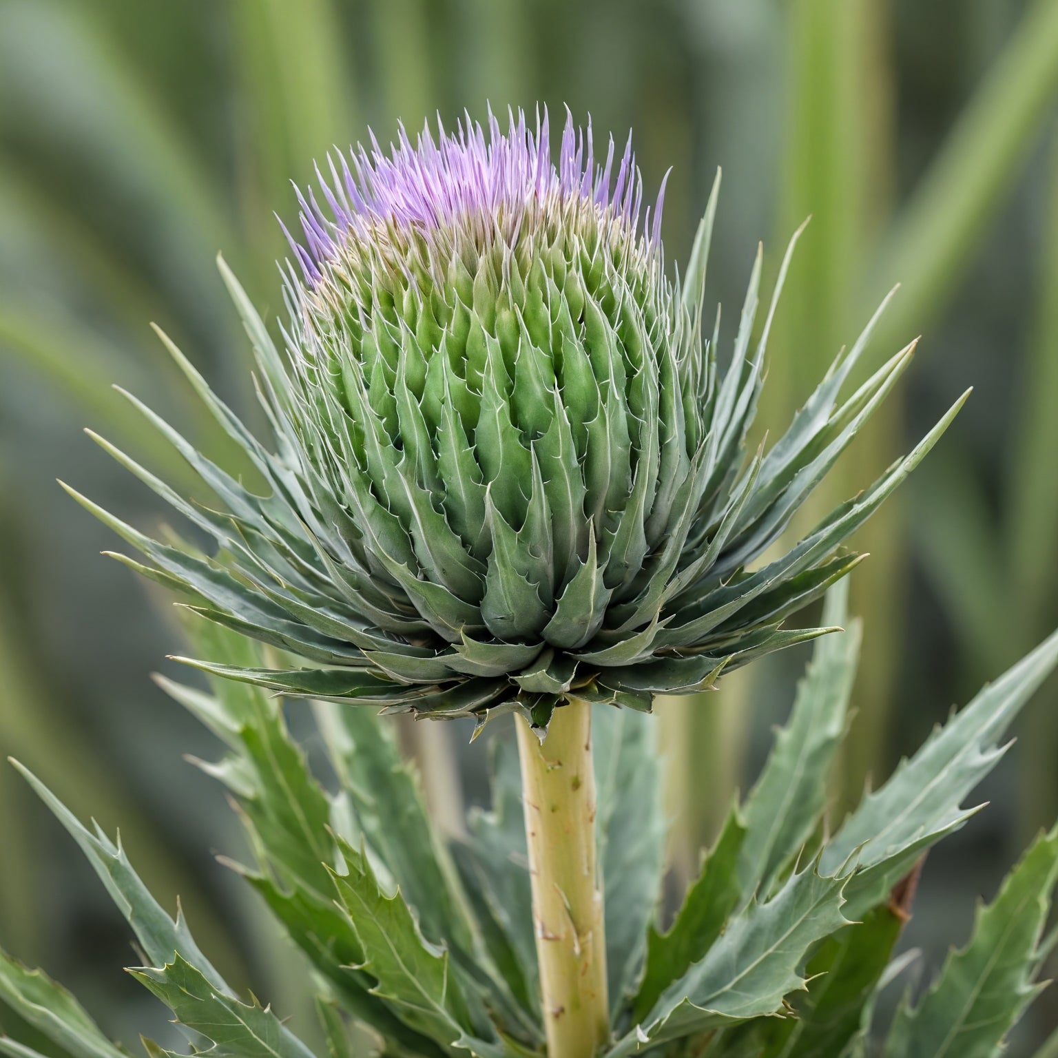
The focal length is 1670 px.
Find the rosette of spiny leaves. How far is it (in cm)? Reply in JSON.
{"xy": [510, 444], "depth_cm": 17.4}
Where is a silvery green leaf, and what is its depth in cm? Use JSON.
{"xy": [802, 755], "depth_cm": 23.6}
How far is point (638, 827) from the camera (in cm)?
24.0
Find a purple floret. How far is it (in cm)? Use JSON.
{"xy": [465, 182], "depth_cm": 18.3}
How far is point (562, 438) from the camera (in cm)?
17.3
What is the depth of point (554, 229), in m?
0.182
